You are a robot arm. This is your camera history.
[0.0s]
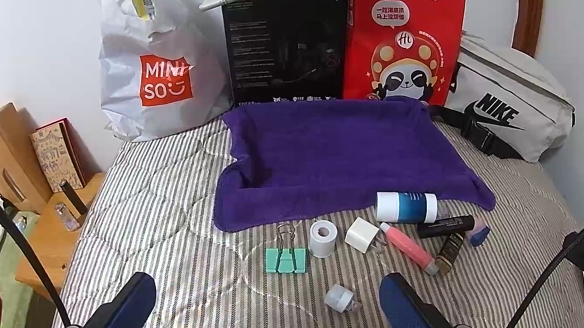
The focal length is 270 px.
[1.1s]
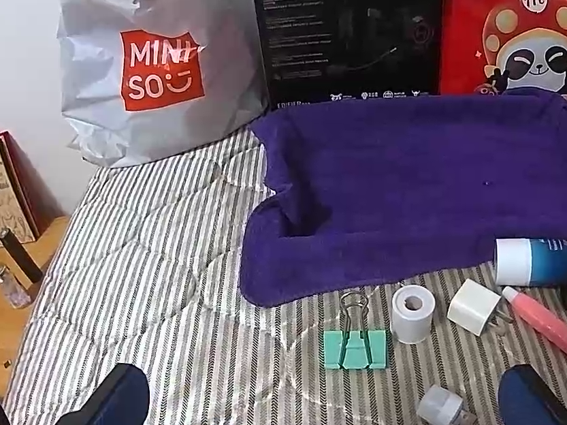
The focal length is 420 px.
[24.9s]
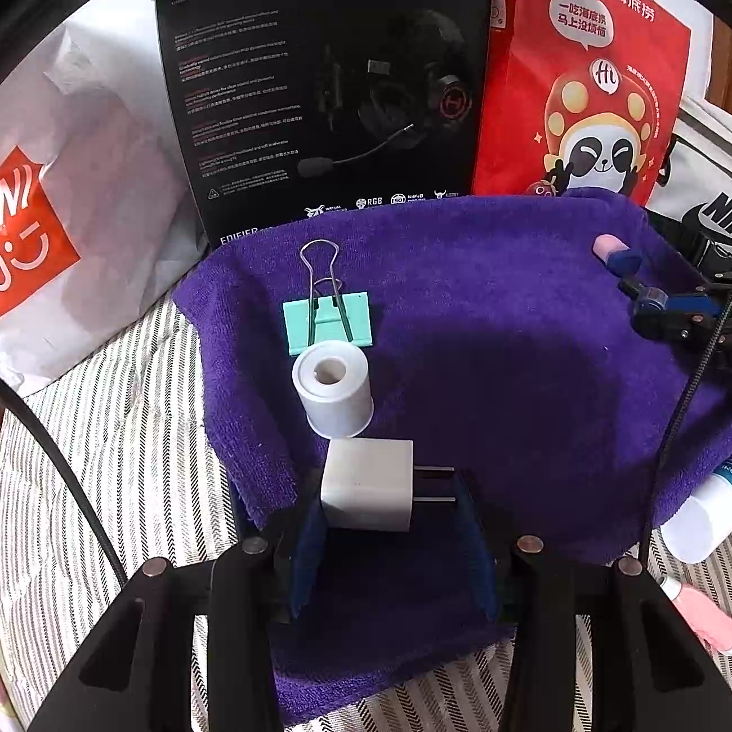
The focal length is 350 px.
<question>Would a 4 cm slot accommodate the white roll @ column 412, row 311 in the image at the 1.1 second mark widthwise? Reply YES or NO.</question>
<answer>YES</answer>
